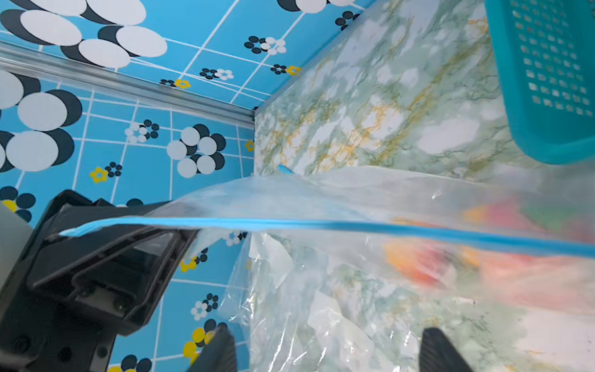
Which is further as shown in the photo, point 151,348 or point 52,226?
point 151,348

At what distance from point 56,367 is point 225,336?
0.146 m

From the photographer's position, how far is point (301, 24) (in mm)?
622

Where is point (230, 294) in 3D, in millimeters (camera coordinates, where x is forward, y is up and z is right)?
(797, -221, -144)

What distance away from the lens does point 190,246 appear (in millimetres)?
212

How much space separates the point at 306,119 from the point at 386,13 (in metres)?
0.231

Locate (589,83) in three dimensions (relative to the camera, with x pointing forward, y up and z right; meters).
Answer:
(0.287, 0.087, 0.264)

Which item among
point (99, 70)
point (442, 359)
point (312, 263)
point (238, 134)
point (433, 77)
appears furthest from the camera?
point (238, 134)

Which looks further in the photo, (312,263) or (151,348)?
(151,348)

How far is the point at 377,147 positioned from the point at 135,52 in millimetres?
536

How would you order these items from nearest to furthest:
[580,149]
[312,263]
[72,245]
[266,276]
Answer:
[72,245] → [580,149] → [312,263] → [266,276]

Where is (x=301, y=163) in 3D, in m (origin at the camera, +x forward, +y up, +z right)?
(0.657, 0.043, 0.011)

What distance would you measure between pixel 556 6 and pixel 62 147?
83.8 centimetres

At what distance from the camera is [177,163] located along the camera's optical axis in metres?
0.837

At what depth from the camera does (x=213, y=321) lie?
81.6 centimetres

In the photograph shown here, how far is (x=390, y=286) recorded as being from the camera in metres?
0.449

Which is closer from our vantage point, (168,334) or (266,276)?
(266,276)

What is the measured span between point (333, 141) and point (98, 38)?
0.495 m

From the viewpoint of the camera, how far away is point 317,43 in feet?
2.191

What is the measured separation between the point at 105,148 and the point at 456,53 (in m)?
0.711

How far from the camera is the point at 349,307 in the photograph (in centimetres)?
50.4

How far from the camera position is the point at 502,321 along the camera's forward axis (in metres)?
0.334

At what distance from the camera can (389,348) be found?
440 millimetres
